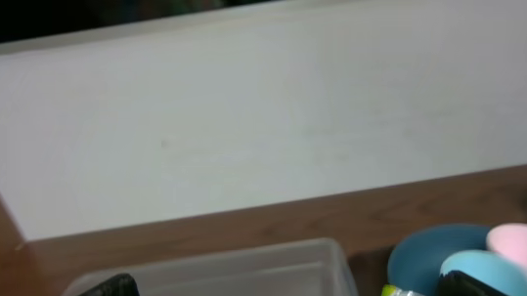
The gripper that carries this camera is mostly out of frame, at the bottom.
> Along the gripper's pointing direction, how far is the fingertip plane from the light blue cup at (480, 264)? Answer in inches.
7.4 inches
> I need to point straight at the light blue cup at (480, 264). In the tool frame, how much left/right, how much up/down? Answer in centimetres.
right: 20.2 centimetres, down: 15.7 centimetres
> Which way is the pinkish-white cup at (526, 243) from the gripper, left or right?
right
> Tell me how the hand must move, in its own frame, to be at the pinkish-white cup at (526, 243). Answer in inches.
right: 10.5 inches, down: 5.9 inches, forward: 8.4 inches
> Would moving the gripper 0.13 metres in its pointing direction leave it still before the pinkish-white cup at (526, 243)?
yes
